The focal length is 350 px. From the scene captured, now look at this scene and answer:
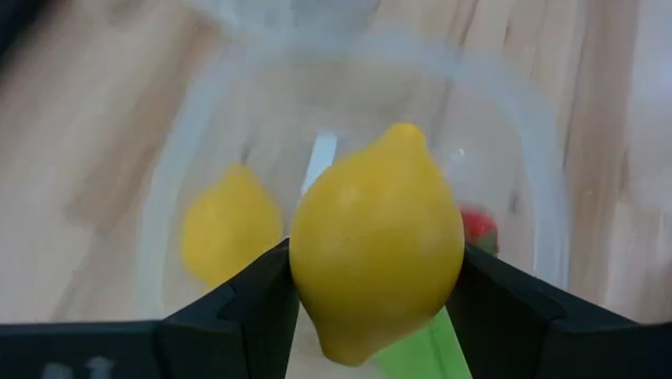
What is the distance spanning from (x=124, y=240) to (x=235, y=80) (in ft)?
0.347

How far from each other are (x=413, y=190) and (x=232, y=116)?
14.7cm

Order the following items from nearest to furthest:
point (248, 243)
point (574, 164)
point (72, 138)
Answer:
point (248, 243)
point (72, 138)
point (574, 164)

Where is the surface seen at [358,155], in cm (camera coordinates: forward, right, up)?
(8.6, 0.5, 0.8)

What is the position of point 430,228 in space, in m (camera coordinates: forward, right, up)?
(0.076, 0.021, -0.008)

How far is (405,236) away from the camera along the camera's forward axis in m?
0.074

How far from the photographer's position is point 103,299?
6.65 inches

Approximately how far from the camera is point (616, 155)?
8.44 inches

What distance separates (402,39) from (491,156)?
0.305 feet

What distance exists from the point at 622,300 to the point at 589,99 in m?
0.124

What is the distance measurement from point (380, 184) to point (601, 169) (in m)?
0.202

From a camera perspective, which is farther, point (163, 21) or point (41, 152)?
point (163, 21)

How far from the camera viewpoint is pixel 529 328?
0.062 meters

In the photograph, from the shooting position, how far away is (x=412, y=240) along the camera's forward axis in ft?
0.244

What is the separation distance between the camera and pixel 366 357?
87 millimetres

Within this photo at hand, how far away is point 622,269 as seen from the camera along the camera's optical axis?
0.639 ft

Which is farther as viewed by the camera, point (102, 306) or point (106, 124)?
point (106, 124)

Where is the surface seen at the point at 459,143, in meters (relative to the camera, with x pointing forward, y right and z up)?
(0.207, 0.073, 0.027)

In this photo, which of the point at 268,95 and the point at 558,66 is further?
the point at 558,66

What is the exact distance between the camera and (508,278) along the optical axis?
7.4 centimetres

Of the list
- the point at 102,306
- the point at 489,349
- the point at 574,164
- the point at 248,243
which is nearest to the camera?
the point at 489,349

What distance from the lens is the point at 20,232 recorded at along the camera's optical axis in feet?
0.570

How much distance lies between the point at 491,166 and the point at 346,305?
0.528 feet
